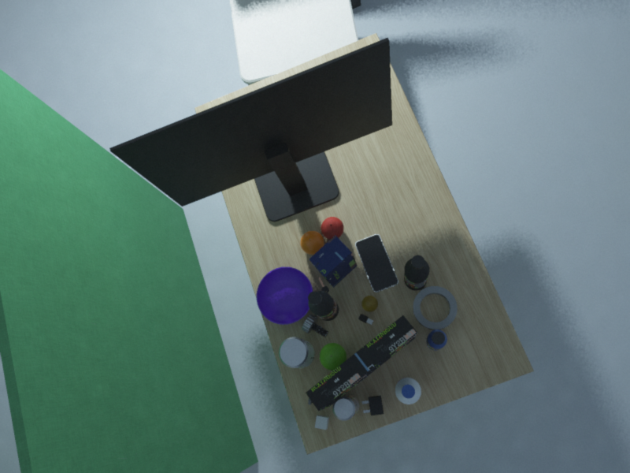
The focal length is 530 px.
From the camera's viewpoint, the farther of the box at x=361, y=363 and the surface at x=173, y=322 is the surface at x=173, y=322.
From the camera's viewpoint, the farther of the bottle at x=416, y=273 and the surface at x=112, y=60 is the surface at x=112, y=60.
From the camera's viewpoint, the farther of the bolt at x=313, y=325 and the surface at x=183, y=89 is the surface at x=183, y=89.
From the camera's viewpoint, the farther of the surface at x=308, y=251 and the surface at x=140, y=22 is the surface at x=140, y=22.
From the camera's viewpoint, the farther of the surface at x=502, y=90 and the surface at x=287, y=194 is the surface at x=502, y=90.
